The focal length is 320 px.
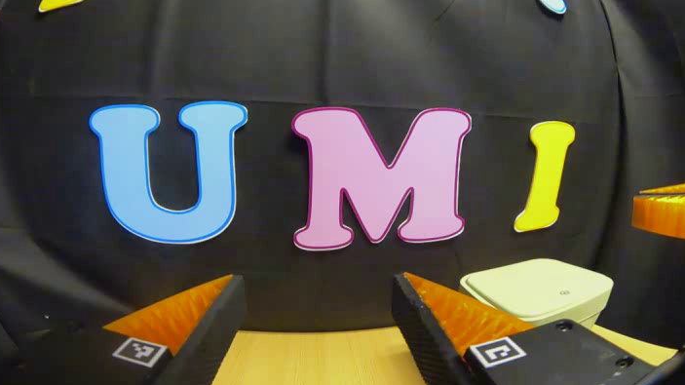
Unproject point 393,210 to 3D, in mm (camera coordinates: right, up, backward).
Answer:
(101, -41, -616)

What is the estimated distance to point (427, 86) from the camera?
57.3cm

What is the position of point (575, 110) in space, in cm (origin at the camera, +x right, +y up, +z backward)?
(63.9, 21.0, -64.5)

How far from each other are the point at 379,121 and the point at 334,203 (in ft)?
0.645

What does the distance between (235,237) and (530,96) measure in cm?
74.6

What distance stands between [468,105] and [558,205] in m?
0.416

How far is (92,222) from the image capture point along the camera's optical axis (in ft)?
1.759

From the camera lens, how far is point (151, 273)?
0.590 metres

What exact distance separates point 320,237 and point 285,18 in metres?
0.494

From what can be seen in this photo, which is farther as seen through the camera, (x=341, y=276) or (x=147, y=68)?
(x=341, y=276)

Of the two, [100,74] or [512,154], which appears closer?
[100,74]

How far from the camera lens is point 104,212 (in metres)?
0.536

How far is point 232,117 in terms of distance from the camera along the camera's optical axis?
0.531 metres

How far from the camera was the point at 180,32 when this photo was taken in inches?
18.85

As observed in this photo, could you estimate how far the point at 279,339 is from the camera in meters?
0.708

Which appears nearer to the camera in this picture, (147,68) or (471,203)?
(147,68)

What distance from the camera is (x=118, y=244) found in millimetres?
558
